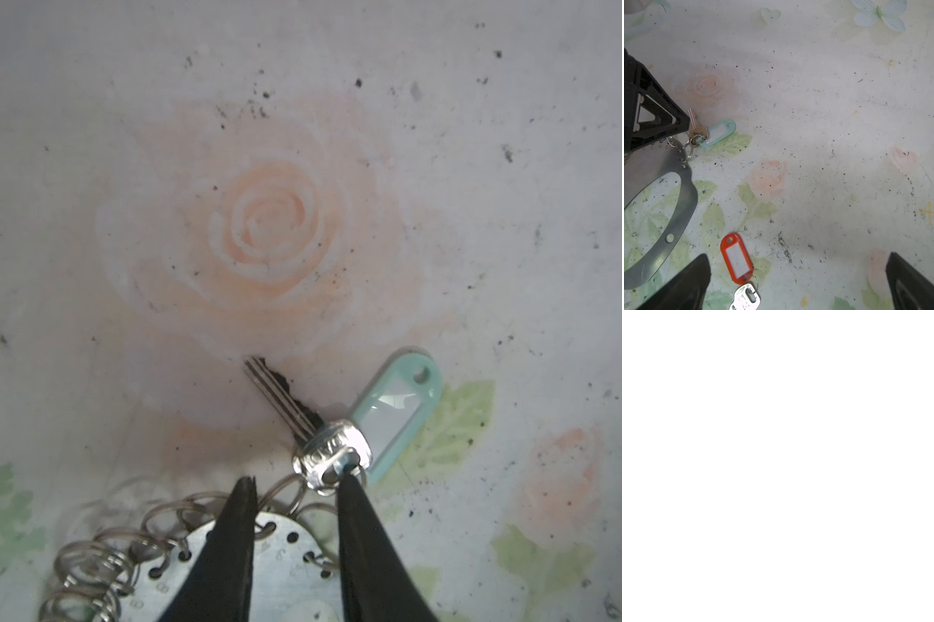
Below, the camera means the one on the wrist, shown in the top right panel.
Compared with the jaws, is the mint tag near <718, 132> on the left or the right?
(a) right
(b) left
b
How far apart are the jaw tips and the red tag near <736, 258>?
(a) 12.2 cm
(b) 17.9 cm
a
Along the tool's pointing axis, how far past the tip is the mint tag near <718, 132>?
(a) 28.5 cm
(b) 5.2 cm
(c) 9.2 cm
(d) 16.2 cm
d
